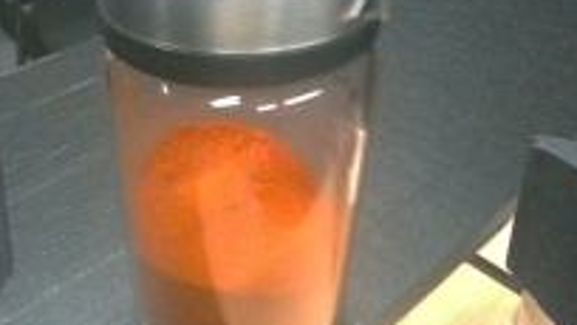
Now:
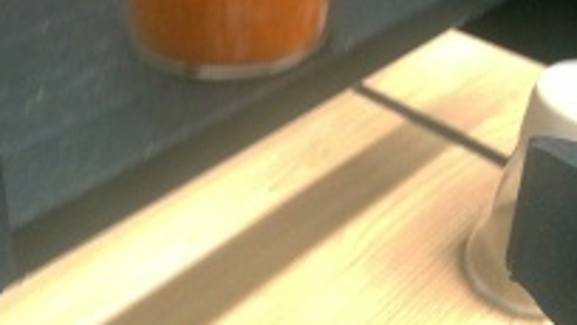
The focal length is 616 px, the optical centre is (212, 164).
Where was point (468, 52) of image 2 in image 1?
hidden
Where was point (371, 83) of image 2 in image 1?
hidden
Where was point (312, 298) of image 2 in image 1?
out of view
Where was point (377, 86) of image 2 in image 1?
hidden
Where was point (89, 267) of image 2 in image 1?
out of view
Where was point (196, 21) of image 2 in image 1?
out of view
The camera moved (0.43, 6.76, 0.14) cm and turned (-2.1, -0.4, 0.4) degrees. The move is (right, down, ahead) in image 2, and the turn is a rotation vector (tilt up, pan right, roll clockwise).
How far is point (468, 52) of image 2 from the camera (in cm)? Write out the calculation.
In image 1: hidden, so can't triangulate
Depth ≈ 53.4 cm
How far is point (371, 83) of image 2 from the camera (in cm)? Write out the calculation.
In image 1: hidden, so can't triangulate
Depth ≈ 49.7 cm
